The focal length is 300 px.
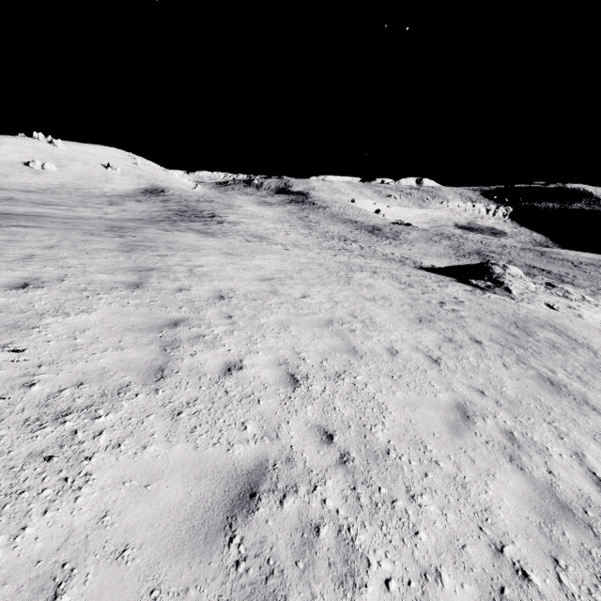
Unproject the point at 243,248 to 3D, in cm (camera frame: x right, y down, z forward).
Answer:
(-347, -318, 1834)

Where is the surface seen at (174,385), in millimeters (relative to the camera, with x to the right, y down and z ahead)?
(-1865, 1255, 4438)

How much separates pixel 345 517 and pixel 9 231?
13928 millimetres

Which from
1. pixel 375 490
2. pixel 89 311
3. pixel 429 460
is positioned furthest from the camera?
pixel 89 311

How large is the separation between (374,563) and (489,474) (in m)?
2.39

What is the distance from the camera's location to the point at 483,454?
14.7 feet

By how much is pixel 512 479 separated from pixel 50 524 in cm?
527

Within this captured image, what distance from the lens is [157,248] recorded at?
508 inches

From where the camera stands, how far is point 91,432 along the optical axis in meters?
3.36

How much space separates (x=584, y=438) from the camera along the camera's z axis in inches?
219

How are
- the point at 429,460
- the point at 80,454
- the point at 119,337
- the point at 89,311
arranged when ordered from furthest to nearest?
the point at 89,311, the point at 119,337, the point at 429,460, the point at 80,454

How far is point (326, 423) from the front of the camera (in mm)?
4402

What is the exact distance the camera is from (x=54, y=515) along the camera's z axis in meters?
2.52

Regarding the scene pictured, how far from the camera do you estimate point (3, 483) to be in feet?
8.75

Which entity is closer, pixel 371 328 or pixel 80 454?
pixel 80 454

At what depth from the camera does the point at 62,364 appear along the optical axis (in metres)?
4.32

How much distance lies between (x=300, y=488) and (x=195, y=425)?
1.50 meters

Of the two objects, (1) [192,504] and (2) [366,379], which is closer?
(1) [192,504]

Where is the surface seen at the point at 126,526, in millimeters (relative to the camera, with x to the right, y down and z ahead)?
(-1484, 1924, 2561)

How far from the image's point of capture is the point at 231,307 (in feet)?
26.1

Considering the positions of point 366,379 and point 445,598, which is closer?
point 445,598

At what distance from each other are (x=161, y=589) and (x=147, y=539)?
0.40 metres

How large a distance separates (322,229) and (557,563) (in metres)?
62.1
